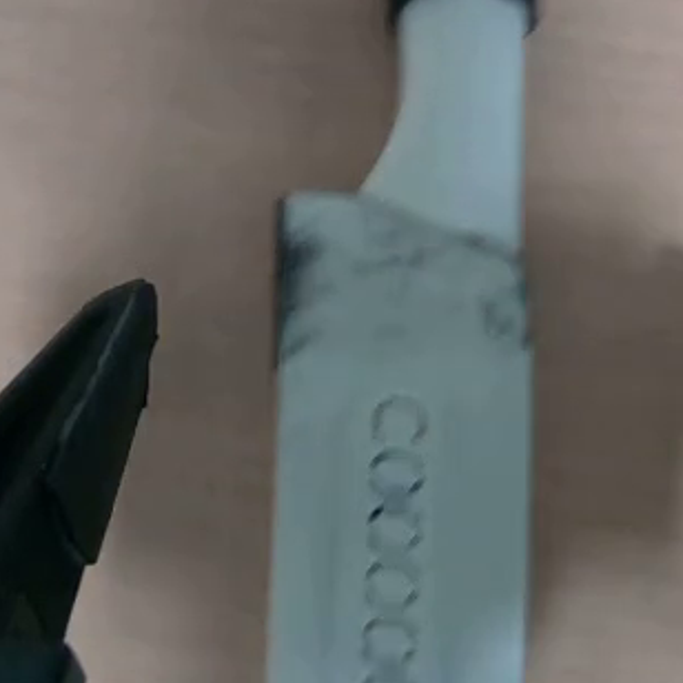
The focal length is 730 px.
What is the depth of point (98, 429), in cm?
9.7
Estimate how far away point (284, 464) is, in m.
0.124
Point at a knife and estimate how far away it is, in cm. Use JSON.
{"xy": [406, 369], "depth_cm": 12.3}
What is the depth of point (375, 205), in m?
0.127
